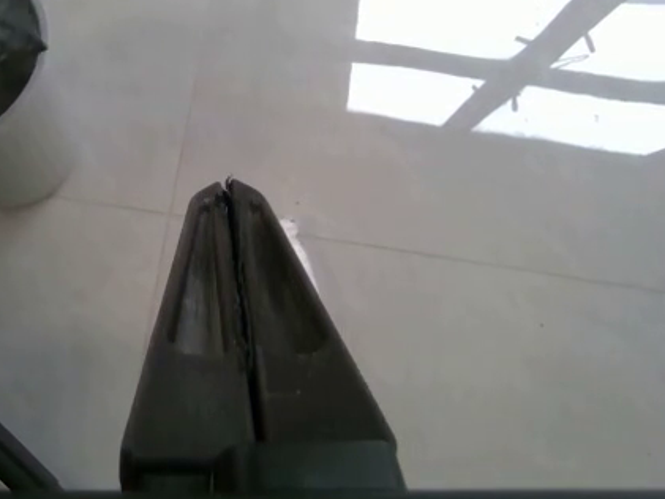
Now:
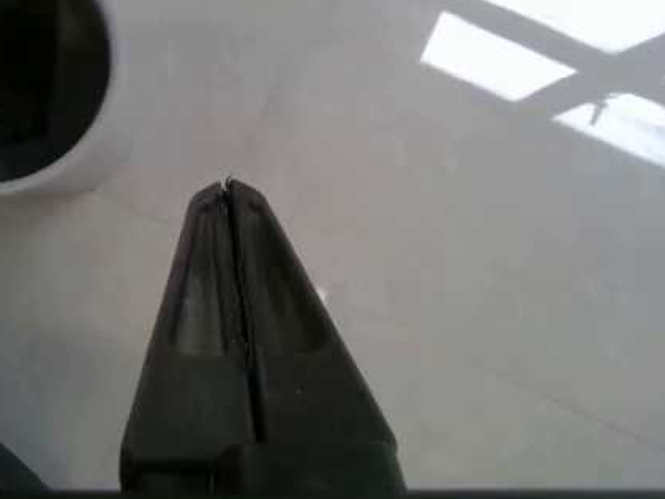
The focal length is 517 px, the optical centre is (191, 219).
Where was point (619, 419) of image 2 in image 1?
[610, 250]
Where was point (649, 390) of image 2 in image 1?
[628, 217]
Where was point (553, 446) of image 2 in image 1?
[557, 290]
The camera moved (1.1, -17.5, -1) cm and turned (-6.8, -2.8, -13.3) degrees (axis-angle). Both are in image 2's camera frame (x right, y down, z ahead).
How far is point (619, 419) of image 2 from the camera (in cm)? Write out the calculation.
Match in image 1: (610, 250)
Lens distortion: too large to triangulate
Depth by eye ≈ 68.9 cm
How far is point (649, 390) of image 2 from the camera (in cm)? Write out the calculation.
Match in image 1: (628, 217)
Lens distortion: too large to triangulate
Depth by eye ≈ 69.4 cm
